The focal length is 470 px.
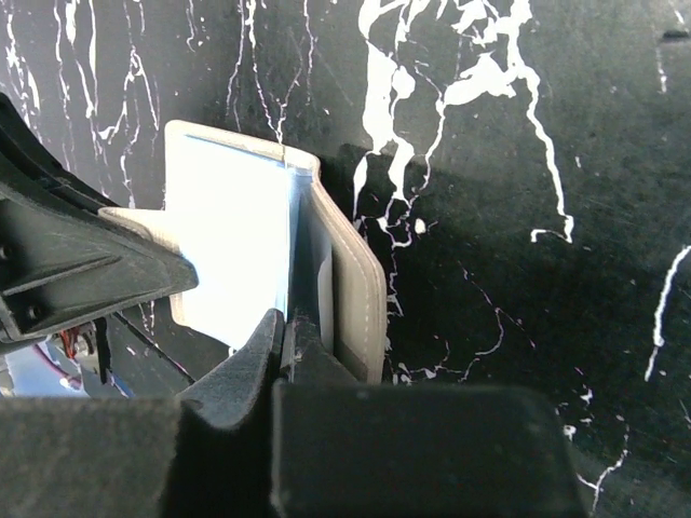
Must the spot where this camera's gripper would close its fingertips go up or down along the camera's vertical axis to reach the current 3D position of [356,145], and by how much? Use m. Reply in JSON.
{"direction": "up", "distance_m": 0.057}

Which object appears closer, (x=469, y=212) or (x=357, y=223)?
(x=469, y=212)

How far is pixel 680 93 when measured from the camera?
10.3cm

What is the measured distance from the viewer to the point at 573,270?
4.92 inches

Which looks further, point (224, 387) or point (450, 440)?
point (224, 387)

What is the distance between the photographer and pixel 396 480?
30 millimetres

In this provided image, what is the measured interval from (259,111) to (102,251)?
0.092m

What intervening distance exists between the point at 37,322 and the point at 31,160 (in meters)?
0.072

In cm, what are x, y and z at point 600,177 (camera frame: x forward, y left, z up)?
(11.6, -6.0, 1.9)

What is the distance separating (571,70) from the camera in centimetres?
11.3

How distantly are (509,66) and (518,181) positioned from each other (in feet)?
0.096

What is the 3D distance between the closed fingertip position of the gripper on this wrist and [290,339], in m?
0.037

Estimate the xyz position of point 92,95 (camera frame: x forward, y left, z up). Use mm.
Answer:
(264, 149, 96)

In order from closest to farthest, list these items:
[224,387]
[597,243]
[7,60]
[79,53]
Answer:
[224,387] → [597,243] → [79,53] → [7,60]

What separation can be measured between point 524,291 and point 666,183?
0.140 feet

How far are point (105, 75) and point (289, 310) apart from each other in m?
0.192

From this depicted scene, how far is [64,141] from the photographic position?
30.7cm

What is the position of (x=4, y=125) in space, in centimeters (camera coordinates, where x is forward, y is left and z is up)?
(19.2, 14.8, 5.8)

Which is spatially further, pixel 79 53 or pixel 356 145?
pixel 79 53

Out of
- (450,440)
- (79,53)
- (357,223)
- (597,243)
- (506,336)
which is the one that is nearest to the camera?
(450,440)

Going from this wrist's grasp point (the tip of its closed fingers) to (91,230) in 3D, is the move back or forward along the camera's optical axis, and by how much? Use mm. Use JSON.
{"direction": "forward", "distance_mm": 43}

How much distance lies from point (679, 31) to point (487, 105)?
0.135 ft

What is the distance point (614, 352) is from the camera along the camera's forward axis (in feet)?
0.408

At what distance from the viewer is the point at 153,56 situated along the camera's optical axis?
21.5cm

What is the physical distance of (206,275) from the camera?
208 millimetres

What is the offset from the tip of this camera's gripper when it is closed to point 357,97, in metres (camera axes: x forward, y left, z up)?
(0.004, -0.023, 0.071)

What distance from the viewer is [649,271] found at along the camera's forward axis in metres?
0.115
